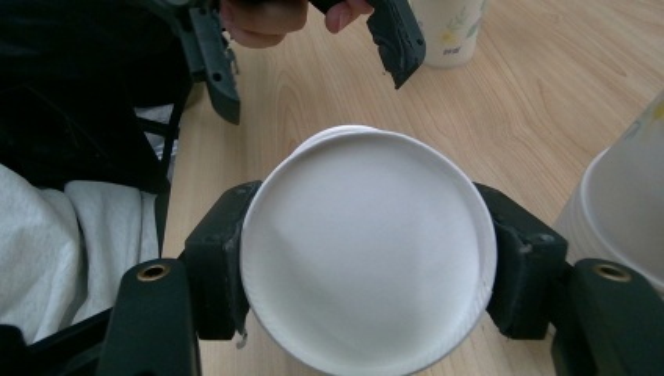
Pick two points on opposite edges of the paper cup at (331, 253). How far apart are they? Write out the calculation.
Actual size ≈ 5.5 cm
Endpoints: (241, 253), (495, 253)
Size in pixels = 495 − 241 = 254 px
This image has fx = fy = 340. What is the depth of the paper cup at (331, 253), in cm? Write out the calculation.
Depth = focal length × actual size ÷ size in pixels = 340 × 5.5 ÷ 254 = 7.4 cm
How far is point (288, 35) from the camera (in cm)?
43.9
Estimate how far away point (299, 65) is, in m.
0.396
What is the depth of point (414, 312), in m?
0.075
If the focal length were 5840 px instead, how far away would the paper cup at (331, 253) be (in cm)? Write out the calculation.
Depth = focal length × actual size ÷ size in pixels = 5840 × 5.5 ÷ 254 = 126.5 cm
